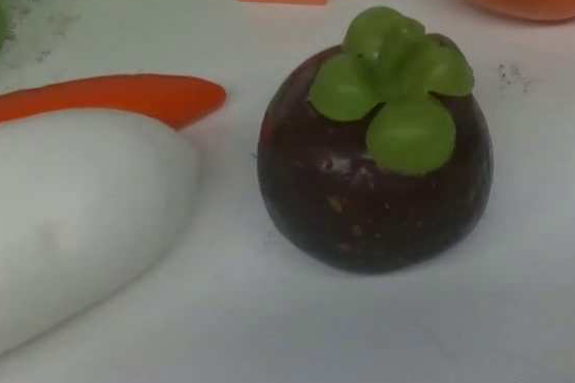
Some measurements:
Operator: teleop here, will the mangosteen near (375,144) fit between the pads at 30 millimeters open?
Robot: no
Operator: How far away does the mangosteen near (375,144) sit from the point where this was shot? Roughly is fine. Tell me briefly.
Robot: About 223 millimeters.
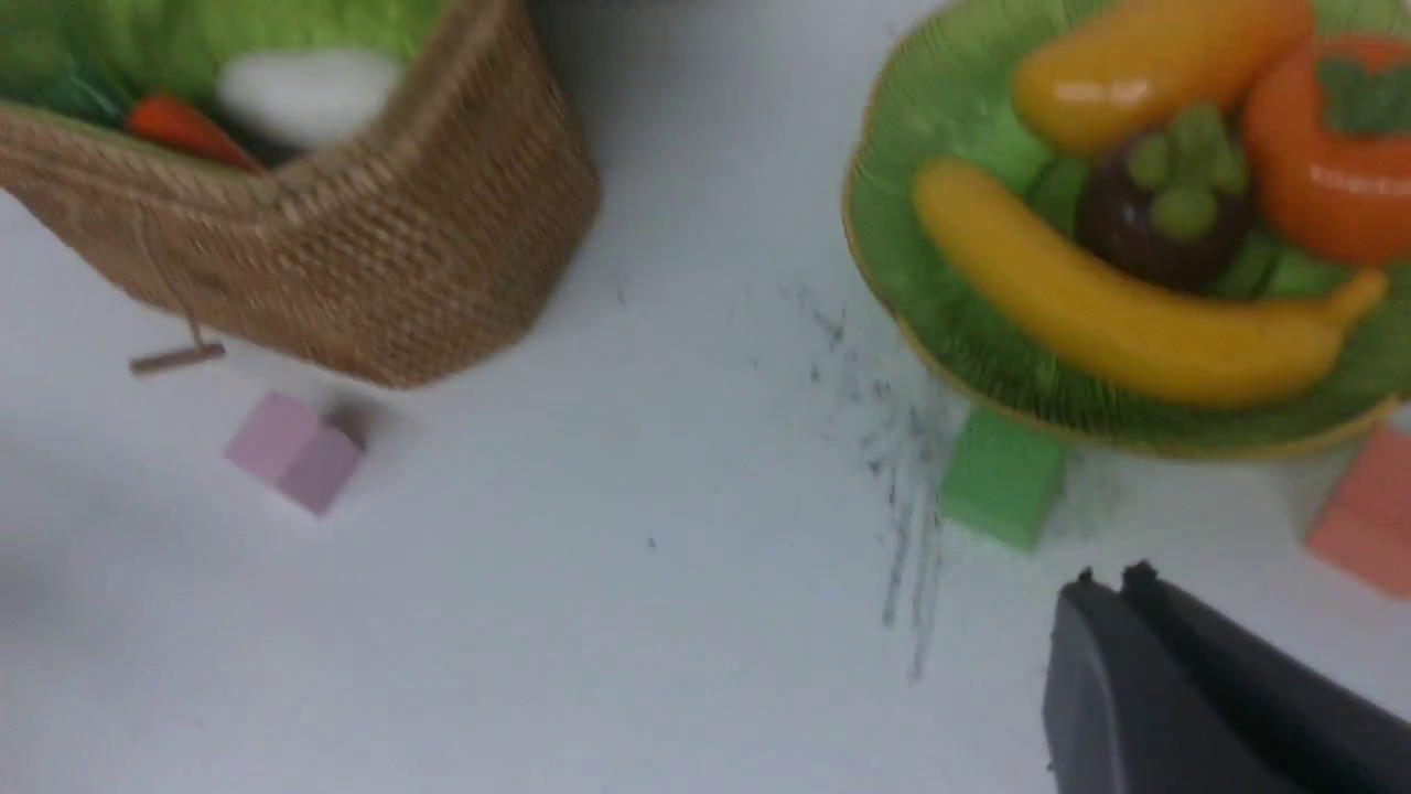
Operator: teleop here, will the pink cube near (291,450) fit between the pads at 16 millimeters open?
Robot: no
Operator: How far away does the mangosteen near (1169,196) sit from the point where this was shot? Roughly is fine. Tell me briefly.
Robot: About 365 millimeters.
